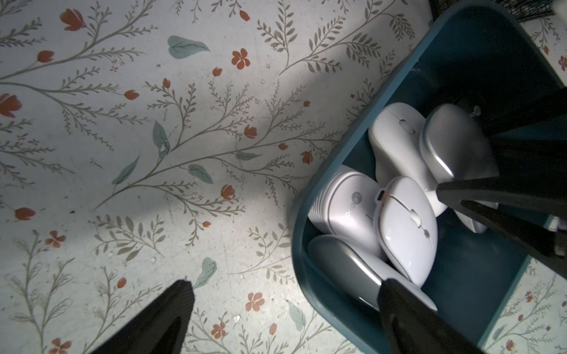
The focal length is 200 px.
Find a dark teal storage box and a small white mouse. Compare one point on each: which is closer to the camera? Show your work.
Dark teal storage box: at (477, 52), depth ≈ 17.0 cm
Small white mouse: at (404, 216), depth ≈ 13.9 cm
Depths: 13.9 < 17.0
Closer: small white mouse
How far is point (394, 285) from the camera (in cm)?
8.6
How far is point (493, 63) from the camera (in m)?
0.169
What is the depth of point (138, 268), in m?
0.158
